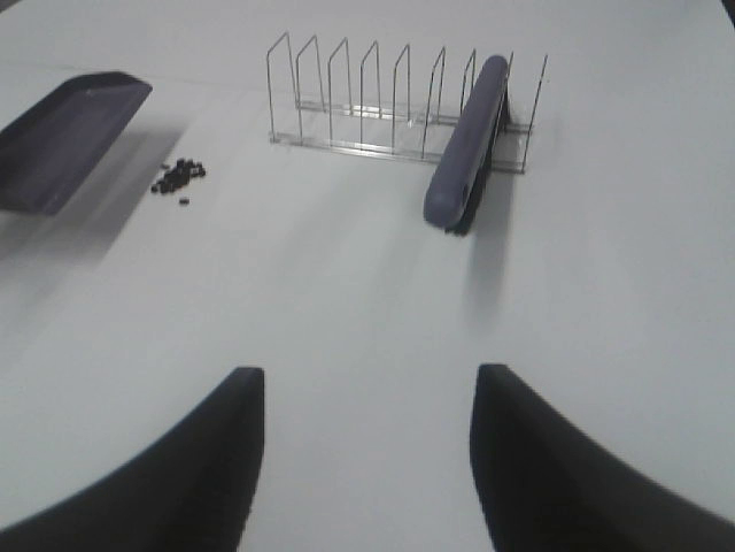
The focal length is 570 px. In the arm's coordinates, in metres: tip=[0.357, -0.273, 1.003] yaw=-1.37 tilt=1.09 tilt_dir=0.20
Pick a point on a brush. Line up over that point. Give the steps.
Brush: pixel (466, 143)
Going straight down, the gripper lands: below the picture
Error right in the picture ≈ 0.088 m
Error up in the picture ≈ 0.313 m
Picture right, in the arm's axes = (cos(yaw), sin(yaw)) = (cos(-1.37), sin(-1.37)) = (0.199, -0.980)
Picture up, in the arm's axes = (-sin(yaw), cos(yaw)) = (0.980, 0.199)
Move = error right · picture right + error up · picture up = 0.088 · (0.199, -0.980) + 0.313 · (0.980, 0.199) = (0.324, -0.024) m
Goal = tip + move = (0.357, -0.273) + (0.324, -0.024) = (0.681, -0.297) m
Length of the move = √(0.324² + (-0.024)²) = 0.325 m
Lined up to begin with (within 0.02 m)? 0.325 ≥ 0.02, so no
